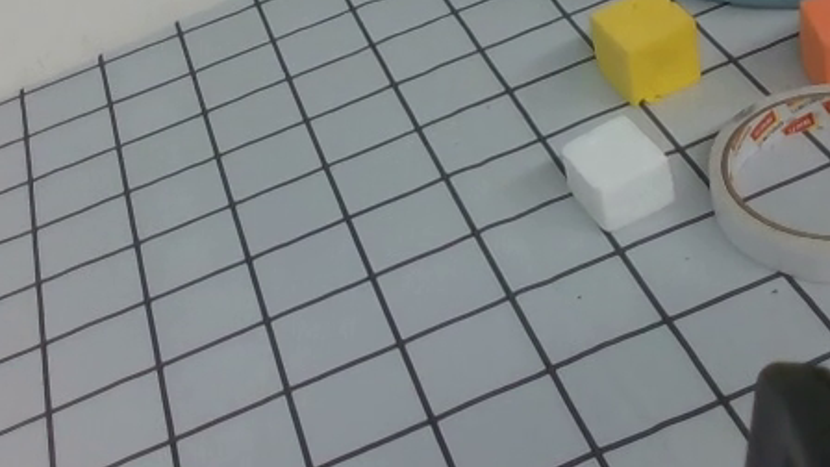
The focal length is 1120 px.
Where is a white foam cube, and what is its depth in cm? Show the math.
Pixel: (616, 169)
Edges: (595, 127), (640, 217)
Size in pixels = sqrt((640 - 595)^2 + (217 - 127)^2) = 101 px
True size: about 4.1 cm
Distance = focal length * true size / size in pixels = 1120 * 4.1 / 101 = 45.5 cm
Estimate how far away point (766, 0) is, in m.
0.54
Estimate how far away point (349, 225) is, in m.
0.50
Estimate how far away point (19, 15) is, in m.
0.63
